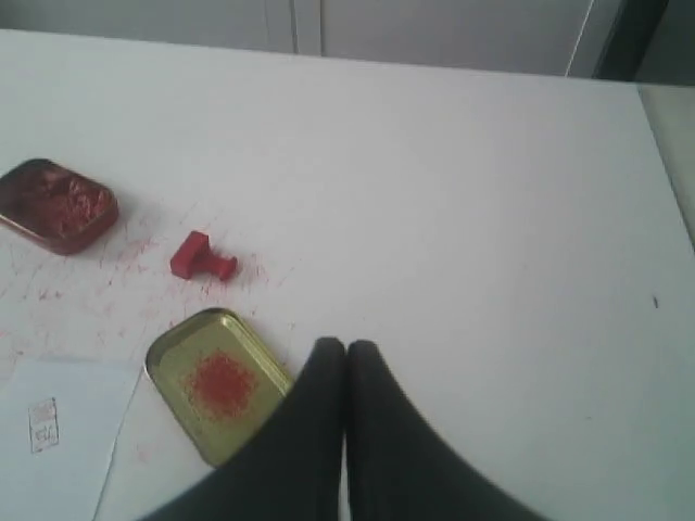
Checking: how far is point (32, 154) from my camera right now? Use m. Reply in plain English. Point (32, 154) appears at a camera distance of 0.619 m.
Under 0.34 m from the camera, point (386, 314)? Nope
Looking at this photo, is point (546, 326) or point (348, 204) farther from where the picture was taken? Reply in plain English. Seen from the camera, of point (546, 326) and point (348, 204) the further one is point (348, 204).
Going by depth from the camera, is point (409, 422) the nearer one relative to point (478, 231)? Yep
Need depth of point (668, 28) from the camera. Use m. Reply in plain English. From the look of it, point (668, 28) is 0.695 m from the camera.
If you measured straight from point (546, 326) to point (32, 154) with a ruler, what would you get? Use m. Reply in plain English. A straight line from point (546, 326) to point (32, 154) would be 0.580 m long.
